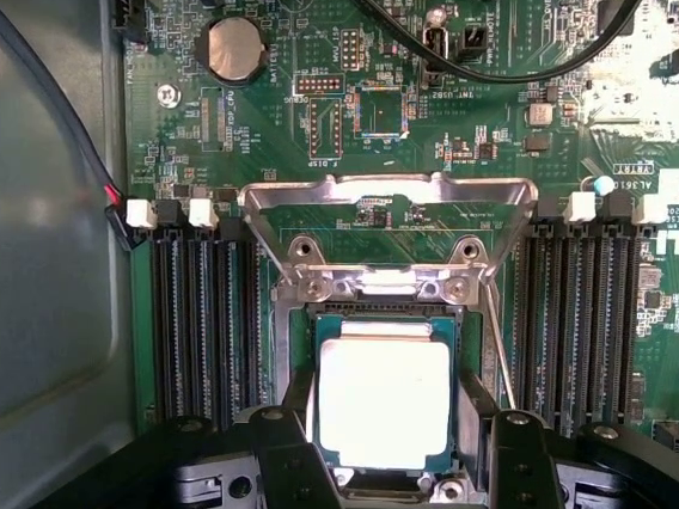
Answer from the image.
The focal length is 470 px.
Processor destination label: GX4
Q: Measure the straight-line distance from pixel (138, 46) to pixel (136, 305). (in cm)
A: about 9.1 cm
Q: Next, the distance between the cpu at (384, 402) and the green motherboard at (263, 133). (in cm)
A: about 9.9 cm
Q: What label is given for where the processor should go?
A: Label GX4
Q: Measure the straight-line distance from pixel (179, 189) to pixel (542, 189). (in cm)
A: about 12.4 cm
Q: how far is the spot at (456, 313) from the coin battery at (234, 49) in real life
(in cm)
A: about 11.4 cm
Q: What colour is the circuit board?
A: The circuit board is green.
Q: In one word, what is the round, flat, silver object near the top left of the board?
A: Battery
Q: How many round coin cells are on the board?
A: There is one coin cell on the board.
